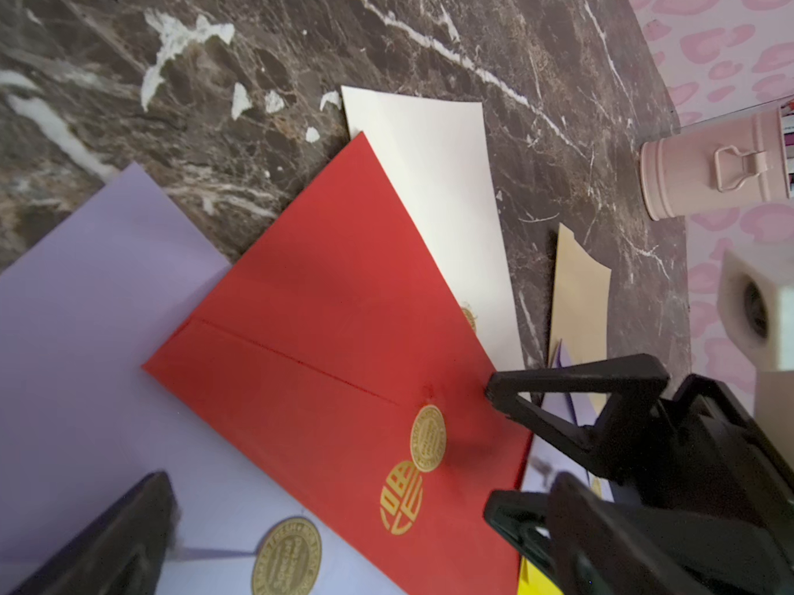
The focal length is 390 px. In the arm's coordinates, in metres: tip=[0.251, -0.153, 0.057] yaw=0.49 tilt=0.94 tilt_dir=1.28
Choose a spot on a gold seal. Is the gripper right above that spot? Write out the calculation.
Gold seal: at (288, 559)
Going straight down, the gripper lands at: (270, 455)
Offset right in the image ≈ 0.010 m
Offset up in the image ≈ -0.032 m
Image right, in the arm's axes = (cos(yaw), sin(yaw)) = (cos(0.49), sin(0.49)) = (0.882, 0.471)
Image up, in the arm's axes = (-sin(yaw), cos(yaw)) = (-0.471, 0.882)
Move = offset right × image right + offset up × image up = 0.010 × (0.882, 0.471) + (-0.032) × (-0.471, 0.882) = (0.024, -0.024) m
Target = tip + move = (0.251, -0.153) + (0.024, -0.024) = (0.275, -0.177) m
Length of the move = √(0.024² + (-0.024)²) = 0.034 m
Lined up (within 0.02 m)? 0.034 ≥ 0.02, so no
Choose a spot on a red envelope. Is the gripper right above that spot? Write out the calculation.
Red envelope: at (327, 340)
Going straight down, the gripper lands at: (270, 455)
Offset right in the image ≈ 0.021 m
Offset up in the image ≈ 0.034 m
Image right, in the arm's axes = (cos(yaw), sin(yaw)) = (cos(0.49), sin(0.49)) = (0.882, 0.471)
Image up, in the arm's axes = (-sin(yaw), cos(yaw)) = (-0.471, 0.882)
Move = offset right × image right + offset up × image up = 0.021 × (0.882, 0.471) + 0.034 × (-0.471, 0.882) = (0.003, 0.040) m
Target = tip + move = (0.251, -0.153) + (0.003, 0.040) = (0.254, -0.113) m
Length of the move = √(0.003² + 0.040²) = 0.040 m
Lined up (within 0.02 m)? 0.040 ≥ 0.02, so no
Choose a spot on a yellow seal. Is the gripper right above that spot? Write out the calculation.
Yellow seal: at (400, 494)
Going straight down, the gripper lands at: (270, 455)
Offset right in the image ≈ 0.061 m
Offset up in the image ≈ -0.026 m
Image right, in the arm's axes = (cos(yaw), sin(yaw)) = (cos(0.49), sin(0.49)) = (0.882, 0.471)
Image up, in the arm's axes = (-sin(yaw), cos(yaw)) = (-0.471, 0.882)
Move = offset right × image right + offset up × image up = 0.061 × (0.882, 0.471) + (-0.026) × (-0.471, 0.882) = (0.066, 0.006) m
Target = tip + move = (0.251, -0.153) + (0.066, 0.006) = (0.317, -0.147) m
Length of the move = √(0.066² + 0.006²) = 0.066 m
Lined up (within 0.02 m)? 0.066 ≥ 0.02, so no
